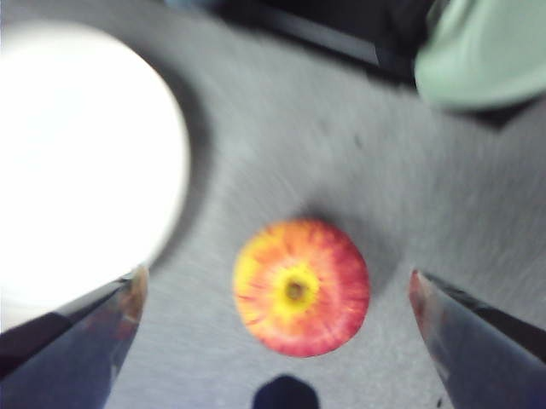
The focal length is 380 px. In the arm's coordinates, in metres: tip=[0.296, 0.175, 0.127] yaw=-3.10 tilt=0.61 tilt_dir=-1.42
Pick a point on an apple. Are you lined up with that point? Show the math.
Apple: at (302, 283)
Going straight down, the gripper lands at: (287, 283)
Error right in the picture ≈ 0.007 m
Error up in the picture ≈ 0.000 m
Picture right, in the arm's axes = (cos(yaw), sin(yaw)) = (cos(-3.10), sin(-3.10)) = (-0.999, -0.042)
Picture up, in the arm's axes = (-sin(yaw), cos(yaw)) = (0.042, -0.999)
Move = error right × picture right + error up × picture up = 0.007 × (-0.999, -0.042) + 0.000 × (0.042, -0.999) = (-0.007, 0.000) m
Target = tip + move = (0.296, 0.175) + (-0.007, 0.000) = (0.289, 0.175) m
Length of the move = √((-0.007)² + 0.000²) = 0.007 m
Lined up (within 0.02 m)? 0.007 < 0.02, so yes
